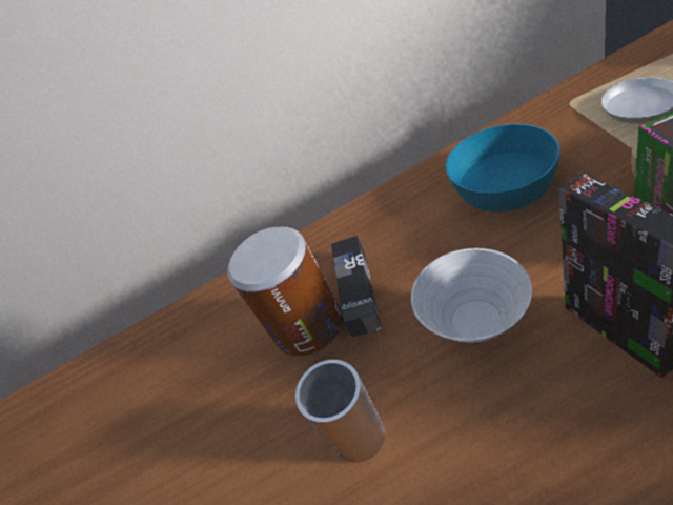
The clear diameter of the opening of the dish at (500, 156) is 4 inches.
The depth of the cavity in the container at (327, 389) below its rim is 3 inches.
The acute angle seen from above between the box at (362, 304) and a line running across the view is 83°.
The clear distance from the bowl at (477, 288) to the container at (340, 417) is 3 inches.
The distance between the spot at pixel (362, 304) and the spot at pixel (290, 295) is 3 inches.
